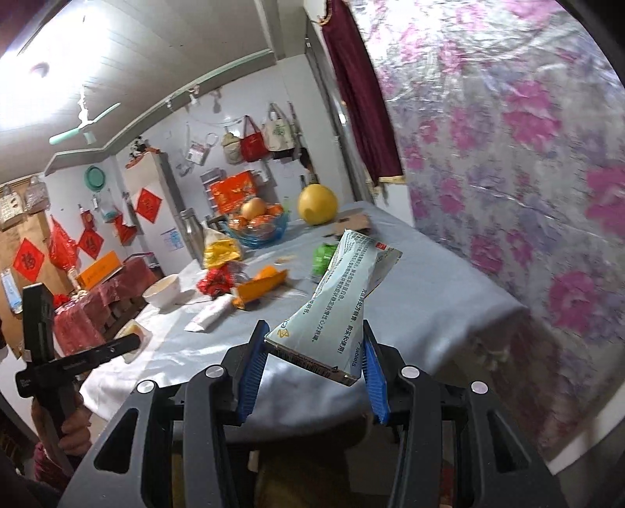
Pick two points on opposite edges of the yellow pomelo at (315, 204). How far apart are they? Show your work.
Real size ≈ 13.4 cm
Opposite edges: (297, 204), (338, 204)
Size in the image = 338 - 297 = 41 px
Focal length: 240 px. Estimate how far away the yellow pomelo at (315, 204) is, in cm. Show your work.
Distance = focal length * real size / size in the image = 240 * 13.4 / 41 = 78.4 cm
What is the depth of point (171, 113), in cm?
204.1
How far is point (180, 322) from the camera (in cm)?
45.5
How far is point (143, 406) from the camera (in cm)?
5.2
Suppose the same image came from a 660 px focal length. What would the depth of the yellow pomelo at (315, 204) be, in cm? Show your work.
Distance = focal length * real size / size in the image = 660 * 13.4 / 41 = 215.7 cm
